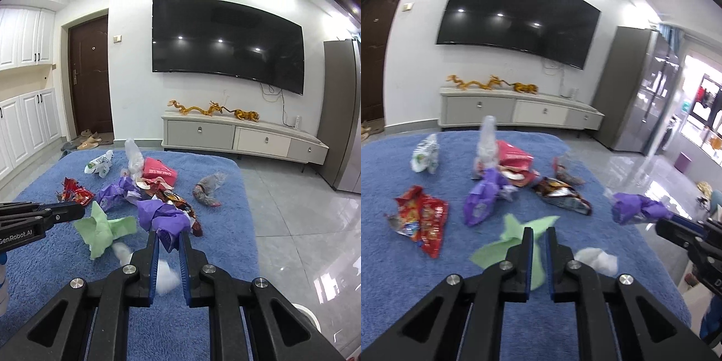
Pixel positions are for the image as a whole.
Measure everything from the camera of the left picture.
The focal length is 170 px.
the TV cabinet at (240, 139) depth estimate ... 57.0 in
depth of the crumpled purple bag at (165, 216) ... 5.3 in
the surface at (300, 177) camera depth ... 57.6 in
viewer distance to the surface at (241, 111) ... 57.4 in
